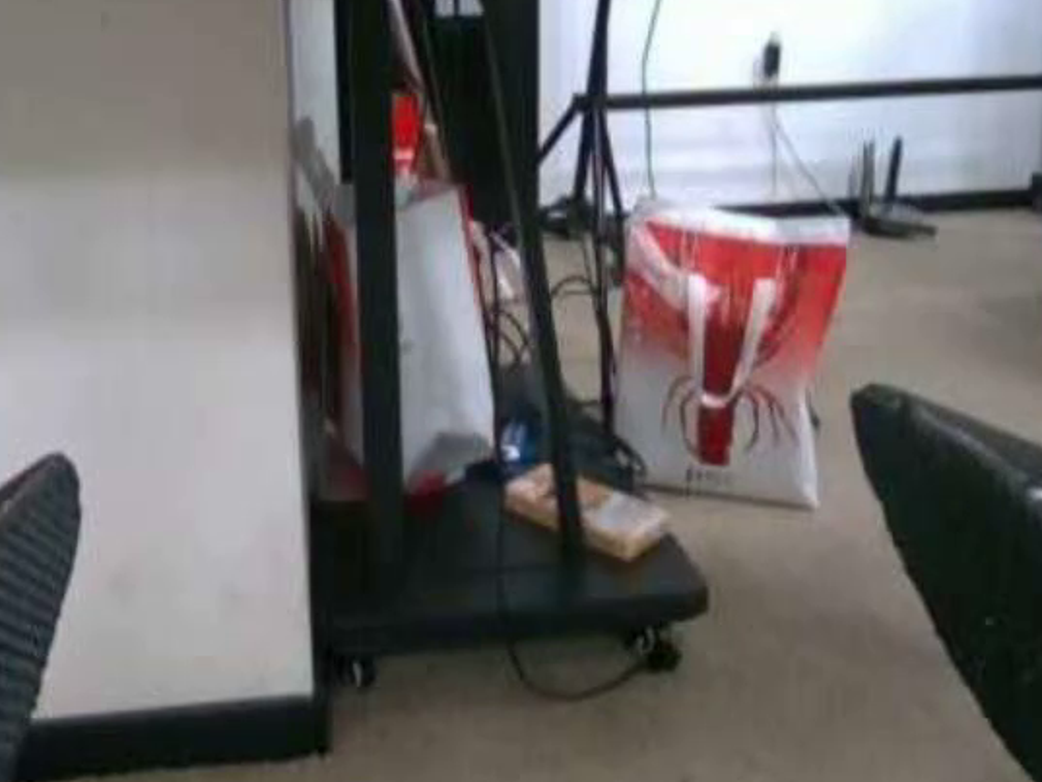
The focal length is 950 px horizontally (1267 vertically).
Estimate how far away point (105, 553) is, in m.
0.868
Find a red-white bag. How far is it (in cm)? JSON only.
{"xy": [732, 295], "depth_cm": 129.0}
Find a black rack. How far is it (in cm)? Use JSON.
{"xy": [427, 571], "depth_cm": 104.6}
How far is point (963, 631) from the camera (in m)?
0.099
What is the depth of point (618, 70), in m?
2.941
